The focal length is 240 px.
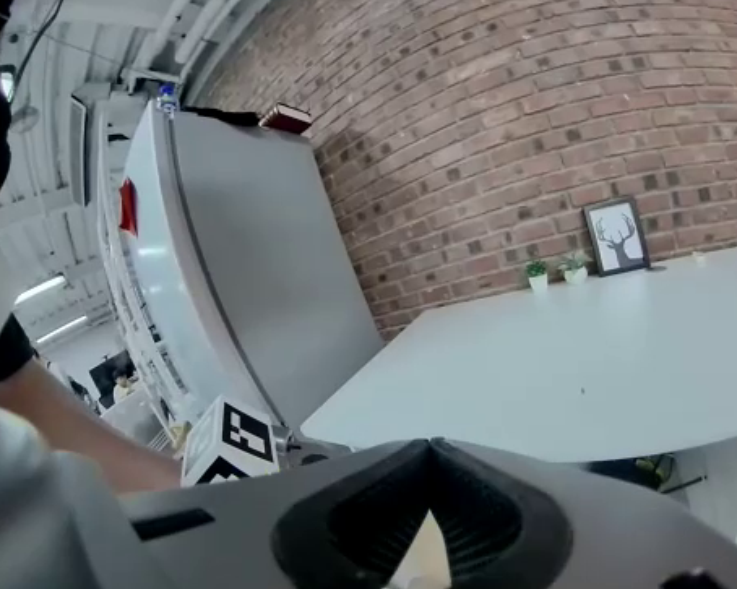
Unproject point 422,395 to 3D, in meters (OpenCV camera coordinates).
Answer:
(0.082, 0.160, 0.365)

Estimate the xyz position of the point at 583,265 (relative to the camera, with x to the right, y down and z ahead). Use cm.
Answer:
(54.2, -9.1, 48.2)

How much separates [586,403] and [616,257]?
0.54 metres

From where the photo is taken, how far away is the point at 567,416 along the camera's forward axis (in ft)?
0.62

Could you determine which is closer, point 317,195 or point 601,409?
point 601,409

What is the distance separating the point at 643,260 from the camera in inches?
15.68

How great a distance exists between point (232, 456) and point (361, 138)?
945 mm

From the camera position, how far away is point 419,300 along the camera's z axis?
886mm

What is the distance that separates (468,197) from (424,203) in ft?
0.47

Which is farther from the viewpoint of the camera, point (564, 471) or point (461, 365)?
point (461, 365)

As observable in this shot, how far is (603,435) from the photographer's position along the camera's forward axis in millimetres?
141

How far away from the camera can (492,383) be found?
310 millimetres

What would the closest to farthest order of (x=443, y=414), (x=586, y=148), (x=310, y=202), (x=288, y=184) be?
(x=443, y=414) < (x=586, y=148) < (x=288, y=184) < (x=310, y=202)

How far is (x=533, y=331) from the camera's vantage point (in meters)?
0.40

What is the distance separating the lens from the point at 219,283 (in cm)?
53.8

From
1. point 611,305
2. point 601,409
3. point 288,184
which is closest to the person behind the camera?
point 601,409

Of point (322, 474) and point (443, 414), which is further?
point (443, 414)

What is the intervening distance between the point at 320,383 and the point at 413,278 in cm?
46.9

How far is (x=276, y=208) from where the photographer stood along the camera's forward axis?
0.71 metres

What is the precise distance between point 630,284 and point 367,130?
0.92 metres

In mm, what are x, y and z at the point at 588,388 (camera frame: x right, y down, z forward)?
(255, 110, 203)

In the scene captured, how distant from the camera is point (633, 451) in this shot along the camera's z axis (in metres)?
0.11

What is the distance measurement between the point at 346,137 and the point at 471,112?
0.45m
